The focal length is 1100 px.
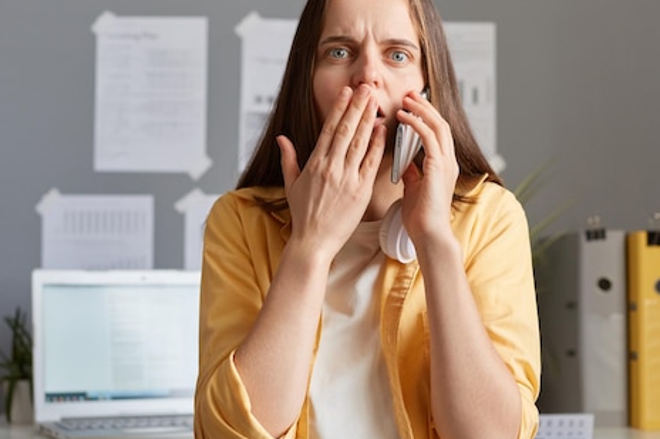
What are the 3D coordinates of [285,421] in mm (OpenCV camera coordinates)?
(-41, 187, 1018)

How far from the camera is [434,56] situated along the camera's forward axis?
3.80 feet

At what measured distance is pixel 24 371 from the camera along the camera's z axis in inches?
79.8

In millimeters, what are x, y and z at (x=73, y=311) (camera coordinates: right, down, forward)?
(-449, 162, 1912)

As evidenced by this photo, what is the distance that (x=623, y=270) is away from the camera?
191cm

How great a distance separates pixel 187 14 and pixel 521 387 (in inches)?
52.4

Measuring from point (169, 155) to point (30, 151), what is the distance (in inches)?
10.8

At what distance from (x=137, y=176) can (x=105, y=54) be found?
25cm

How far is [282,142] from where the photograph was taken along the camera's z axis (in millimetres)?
1104

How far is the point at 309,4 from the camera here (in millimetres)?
1183

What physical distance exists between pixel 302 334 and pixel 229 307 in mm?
105

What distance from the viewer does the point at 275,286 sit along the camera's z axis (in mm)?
1043

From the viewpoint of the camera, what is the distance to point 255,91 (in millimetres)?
2170

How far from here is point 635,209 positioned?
85.9 inches

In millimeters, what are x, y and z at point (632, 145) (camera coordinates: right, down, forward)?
(599, -147, 2191)

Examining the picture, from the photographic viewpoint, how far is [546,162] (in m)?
2.19

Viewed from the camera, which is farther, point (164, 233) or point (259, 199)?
point (164, 233)

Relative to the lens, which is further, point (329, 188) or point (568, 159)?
point (568, 159)

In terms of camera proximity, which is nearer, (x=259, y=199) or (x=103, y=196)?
(x=259, y=199)

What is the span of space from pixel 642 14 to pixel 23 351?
138 centimetres

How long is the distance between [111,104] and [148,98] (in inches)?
2.9
